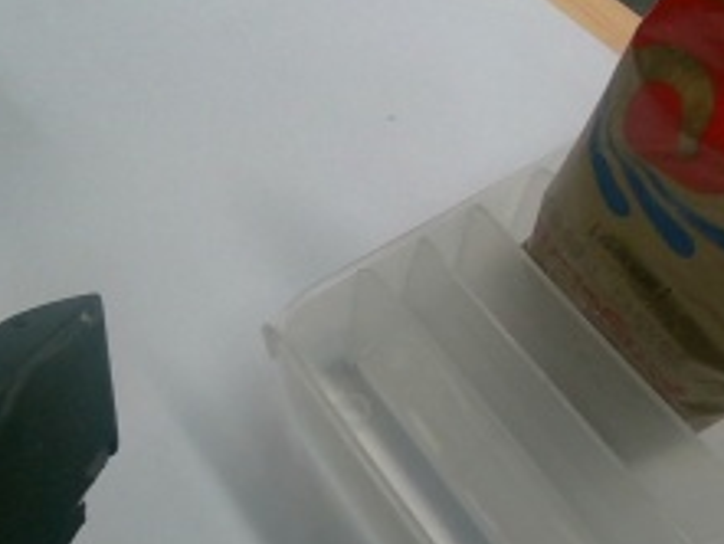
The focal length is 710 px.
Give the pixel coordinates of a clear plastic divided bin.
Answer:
(529, 466)

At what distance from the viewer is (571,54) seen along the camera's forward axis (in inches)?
14.89

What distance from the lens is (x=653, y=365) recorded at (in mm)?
194

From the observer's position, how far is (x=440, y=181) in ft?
1.070

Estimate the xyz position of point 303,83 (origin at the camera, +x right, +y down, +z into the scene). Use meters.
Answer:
(-0.029, -0.092, 0.352)

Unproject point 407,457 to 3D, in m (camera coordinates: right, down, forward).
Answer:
(0.017, 0.068, 0.259)

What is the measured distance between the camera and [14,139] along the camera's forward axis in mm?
321

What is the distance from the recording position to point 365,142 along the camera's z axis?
1.100ft

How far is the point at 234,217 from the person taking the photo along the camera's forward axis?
30.8 centimetres

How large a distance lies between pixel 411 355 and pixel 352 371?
0.97 inches

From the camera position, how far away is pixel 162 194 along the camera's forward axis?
311 mm

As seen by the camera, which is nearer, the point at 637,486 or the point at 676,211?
the point at 676,211

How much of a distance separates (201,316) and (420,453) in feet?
0.331

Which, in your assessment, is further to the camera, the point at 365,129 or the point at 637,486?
the point at 365,129

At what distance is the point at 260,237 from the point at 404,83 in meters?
0.115

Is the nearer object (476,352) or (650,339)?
(650,339)

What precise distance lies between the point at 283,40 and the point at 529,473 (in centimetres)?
24.8

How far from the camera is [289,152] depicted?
32.9cm
